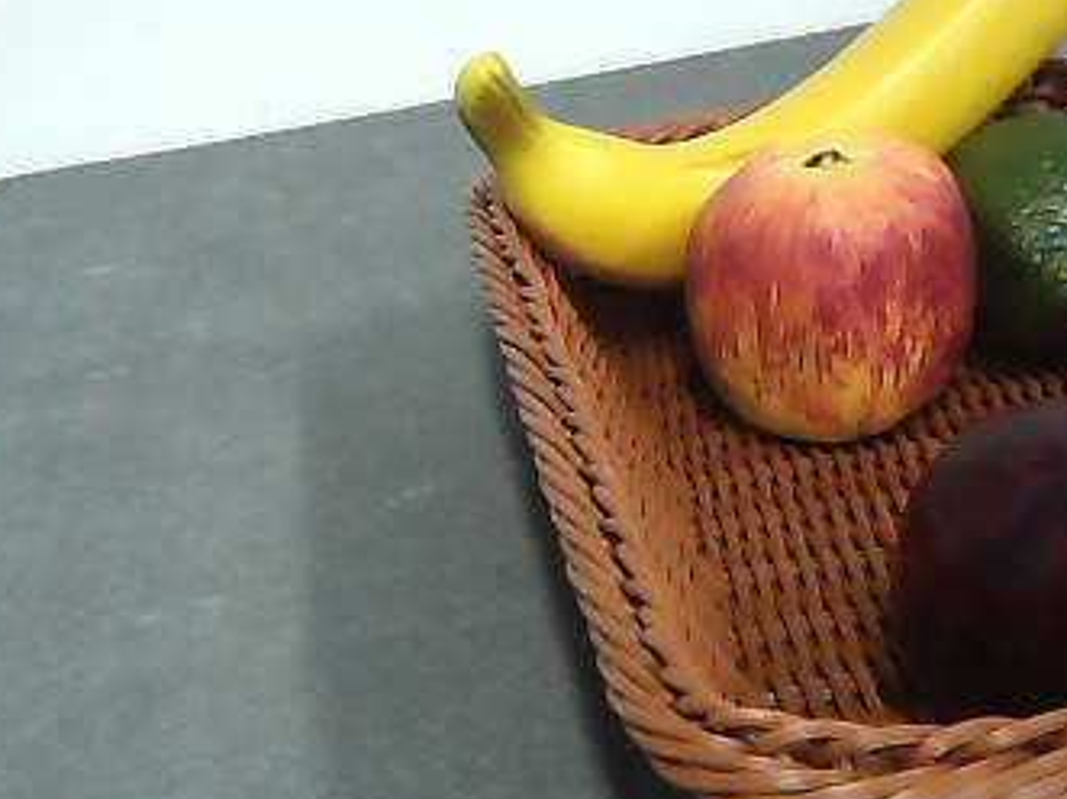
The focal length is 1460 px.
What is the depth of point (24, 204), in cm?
68.7
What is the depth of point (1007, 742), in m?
0.206
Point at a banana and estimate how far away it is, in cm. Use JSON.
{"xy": [614, 201], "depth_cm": 39.3}
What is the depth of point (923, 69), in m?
0.396
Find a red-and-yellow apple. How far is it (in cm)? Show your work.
Position in the image: (830, 288)
Opposite edges: (831, 133), (831, 439)
Size in pixels = 439 - 133 = 306 px
Actual size ~ 7.5 cm
Distance = focal length * actual size / size in pixels = 1460 * 7.5 / 306 = 35.8 cm
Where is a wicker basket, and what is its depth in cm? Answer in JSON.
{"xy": [723, 546], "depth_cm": 34.5}
